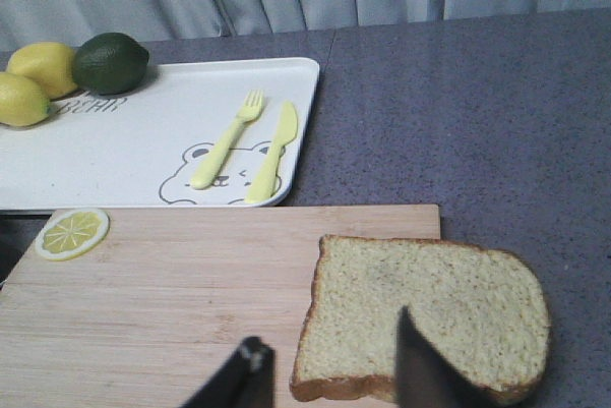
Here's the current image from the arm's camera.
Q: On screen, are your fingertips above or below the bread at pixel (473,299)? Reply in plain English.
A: The fingertips appear below the bread at pixel (473,299) in the photo.
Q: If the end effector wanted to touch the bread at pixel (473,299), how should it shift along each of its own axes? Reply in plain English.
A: Measured from the fingertips in the gripper's own frame, the bread at pixel (473,299) lies 88 mm right, 71 mm down and 165 mm forward.
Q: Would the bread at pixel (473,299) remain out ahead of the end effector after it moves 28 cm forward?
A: Nope.
